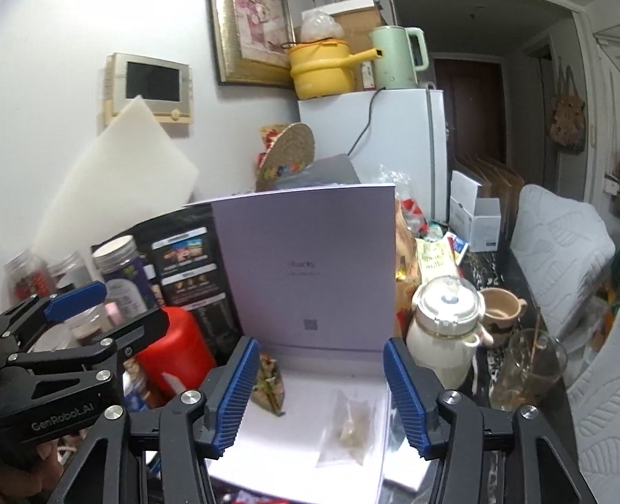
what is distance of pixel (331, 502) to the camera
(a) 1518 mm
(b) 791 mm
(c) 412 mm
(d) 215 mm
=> (d)
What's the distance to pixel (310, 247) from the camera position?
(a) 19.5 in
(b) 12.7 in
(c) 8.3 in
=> (b)
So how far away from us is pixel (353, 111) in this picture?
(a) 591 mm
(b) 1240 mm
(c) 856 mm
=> (c)
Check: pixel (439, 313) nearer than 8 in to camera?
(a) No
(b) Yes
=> (a)
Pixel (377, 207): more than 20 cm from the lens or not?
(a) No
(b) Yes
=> (b)
